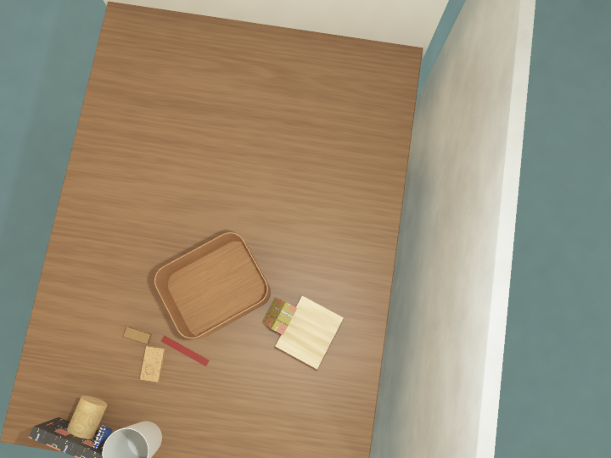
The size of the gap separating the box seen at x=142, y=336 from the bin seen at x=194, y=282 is 69 millimetres.
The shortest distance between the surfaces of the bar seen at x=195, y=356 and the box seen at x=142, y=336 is 23 millimetres.
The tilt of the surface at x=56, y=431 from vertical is 1 deg.
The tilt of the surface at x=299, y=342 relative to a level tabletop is 0 deg.
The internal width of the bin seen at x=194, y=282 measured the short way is 149 millimetres.
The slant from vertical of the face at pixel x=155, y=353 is 90 deg.
